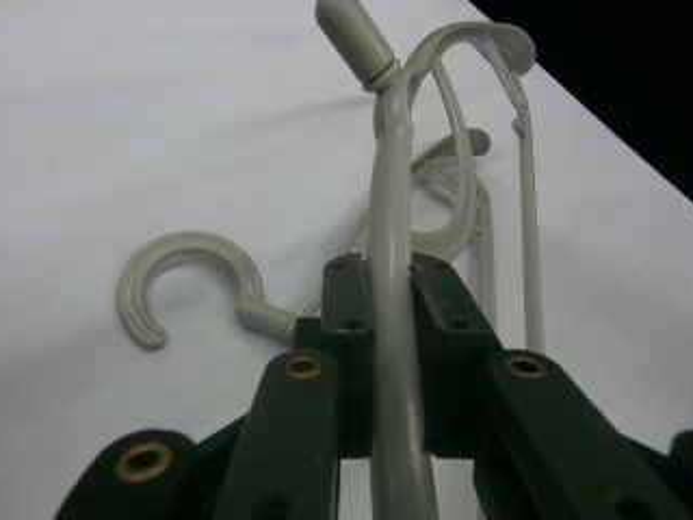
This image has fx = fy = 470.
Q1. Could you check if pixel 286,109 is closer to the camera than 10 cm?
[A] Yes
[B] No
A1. B

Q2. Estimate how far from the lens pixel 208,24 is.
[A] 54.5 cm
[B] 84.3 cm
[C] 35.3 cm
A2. C

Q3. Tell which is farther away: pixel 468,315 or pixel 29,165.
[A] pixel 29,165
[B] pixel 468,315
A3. A

